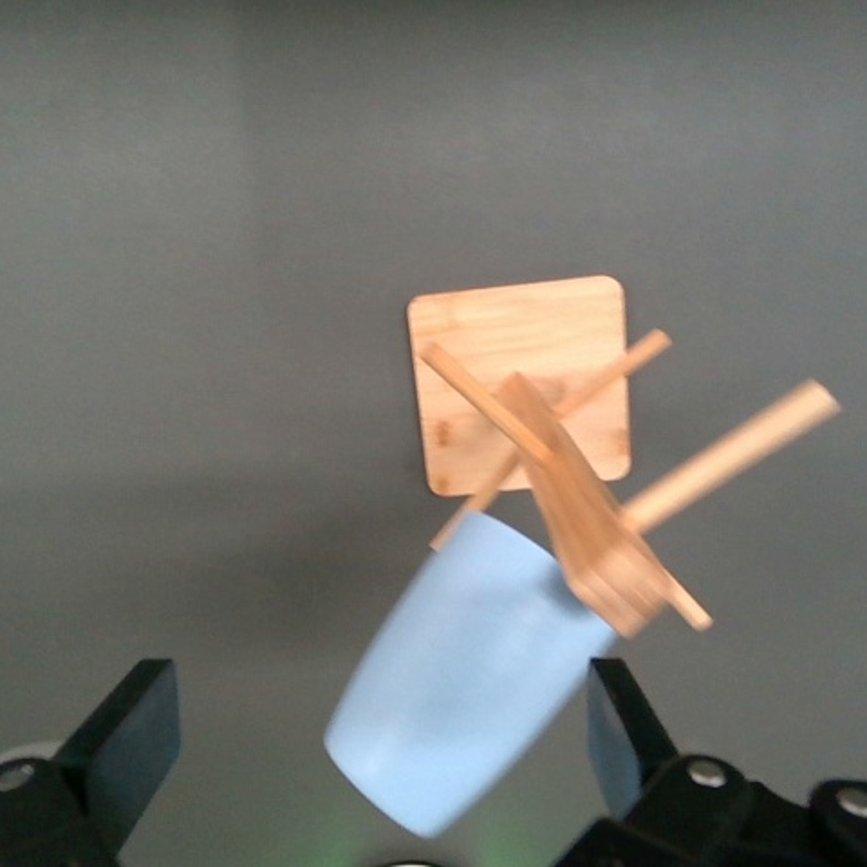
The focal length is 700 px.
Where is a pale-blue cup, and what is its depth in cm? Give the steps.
Position in the image: (479, 654)
Edges: (363, 793), (555, 560)
Size in pixels = sqrt((555 - 363)**2 + (793 - 560)**2) = 302 px
True size ~ 10.9 cm
Distance from the camera = focal length * true size / size in pixels = 700 * 10.9 / 302 = 25.3 cm
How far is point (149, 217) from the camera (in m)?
0.528
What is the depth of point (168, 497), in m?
0.584
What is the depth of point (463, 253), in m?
0.530
